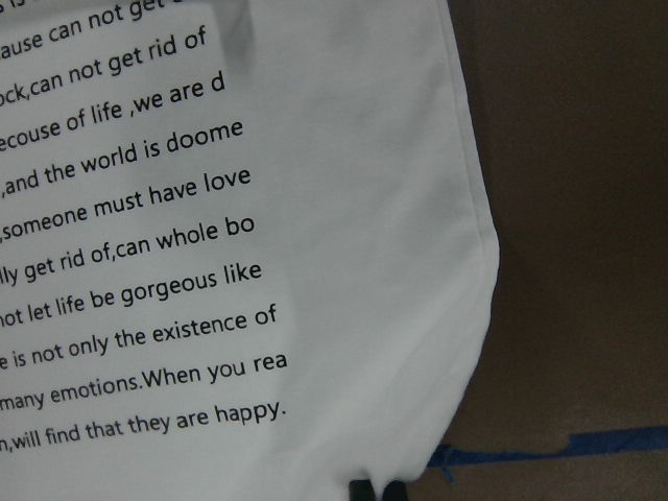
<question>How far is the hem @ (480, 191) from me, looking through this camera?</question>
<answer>Roughly 0.211 metres from the viewpoint.</answer>
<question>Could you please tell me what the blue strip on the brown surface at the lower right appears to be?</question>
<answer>It appears to be a strip of blue tape.</answer>
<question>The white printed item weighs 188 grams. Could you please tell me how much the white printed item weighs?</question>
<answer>The white printed item weighs 188 grams.</answer>
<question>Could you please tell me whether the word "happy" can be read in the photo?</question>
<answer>Yes, it can.</answer>
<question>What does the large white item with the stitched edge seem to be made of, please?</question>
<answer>It seems to be fabric.</answer>
